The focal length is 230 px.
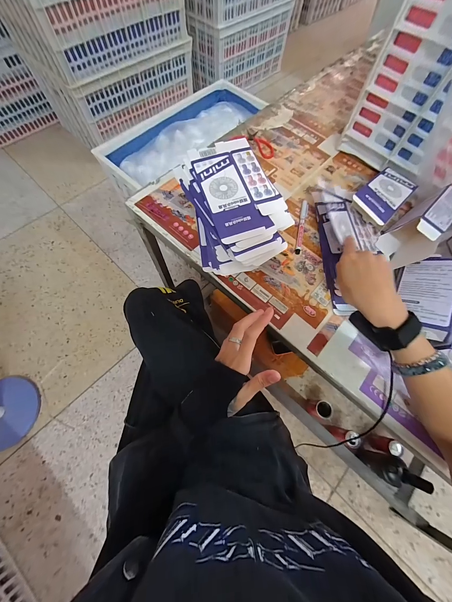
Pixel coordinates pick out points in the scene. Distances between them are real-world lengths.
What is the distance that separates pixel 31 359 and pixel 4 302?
335mm

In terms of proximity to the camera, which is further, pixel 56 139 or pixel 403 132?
pixel 56 139

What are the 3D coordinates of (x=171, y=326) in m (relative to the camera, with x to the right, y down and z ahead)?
(-0.116, 0.054, 0.482)

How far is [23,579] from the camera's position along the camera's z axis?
774 mm

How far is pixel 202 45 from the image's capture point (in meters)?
1.61

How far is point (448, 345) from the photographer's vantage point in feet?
1.14

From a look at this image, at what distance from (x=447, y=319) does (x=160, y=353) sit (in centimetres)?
49.0

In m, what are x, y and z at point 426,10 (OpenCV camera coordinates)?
(0.324, -0.470, 0.366)

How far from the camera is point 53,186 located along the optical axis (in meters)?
1.44

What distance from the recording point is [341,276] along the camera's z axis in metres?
0.34

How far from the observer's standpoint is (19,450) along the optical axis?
91.9 centimetres

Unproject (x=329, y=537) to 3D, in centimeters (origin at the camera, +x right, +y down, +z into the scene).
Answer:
(10.5, 24.0, 23.0)

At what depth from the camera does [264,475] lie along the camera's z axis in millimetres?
390

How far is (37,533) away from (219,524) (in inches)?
42.66

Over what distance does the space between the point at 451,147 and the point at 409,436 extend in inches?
20.17

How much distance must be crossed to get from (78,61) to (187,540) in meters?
1.78

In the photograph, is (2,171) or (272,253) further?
(2,171)

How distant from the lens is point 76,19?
39.94 inches

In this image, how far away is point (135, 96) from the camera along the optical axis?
1.38 meters

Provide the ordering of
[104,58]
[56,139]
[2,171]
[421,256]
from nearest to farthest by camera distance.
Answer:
[421,256] < [104,58] < [2,171] < [56,139]

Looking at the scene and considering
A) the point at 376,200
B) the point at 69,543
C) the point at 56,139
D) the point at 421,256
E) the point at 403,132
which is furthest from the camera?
the point at 56,139

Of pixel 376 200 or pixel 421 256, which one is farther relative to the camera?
pixel 376 200

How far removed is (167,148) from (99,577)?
1319 millimetres
